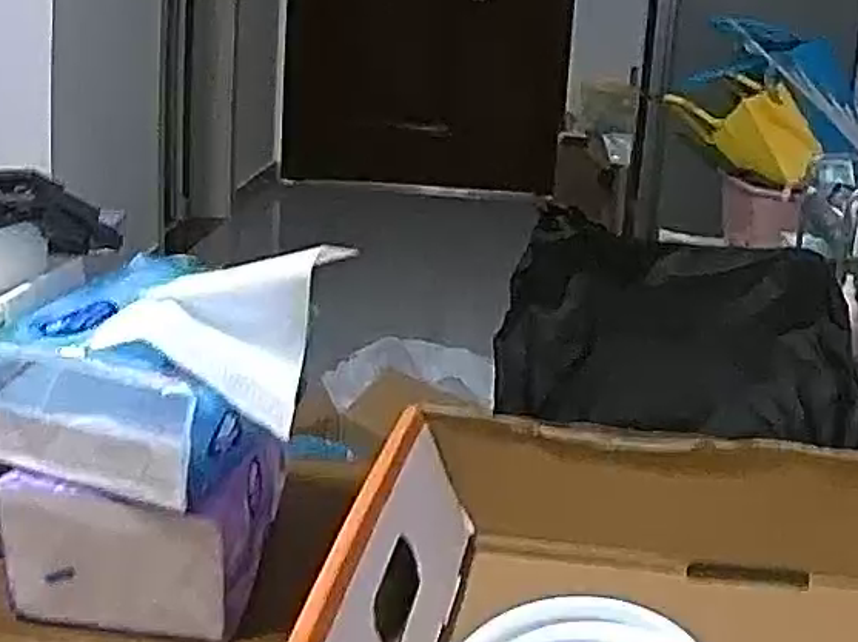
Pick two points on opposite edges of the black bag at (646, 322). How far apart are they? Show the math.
Real size ≈ 46.7 cm
Edge pixels: (509, 310), (848, 340)
Apparent size = sqrt((848 - 509)^2 + (340 - 310)^2) = 340 px
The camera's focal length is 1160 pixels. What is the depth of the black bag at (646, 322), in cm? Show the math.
Depth = focal length * real size / apparent size = 1160 * 46.7 / 340 = 159.3 cm
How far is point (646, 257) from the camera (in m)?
1.595
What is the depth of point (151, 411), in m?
0.407
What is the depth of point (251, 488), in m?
0.484
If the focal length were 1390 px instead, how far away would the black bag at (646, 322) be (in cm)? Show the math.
Depth = focal length * real size / apparent size = 1390 * 46.7 / 340 = 190.9 cm
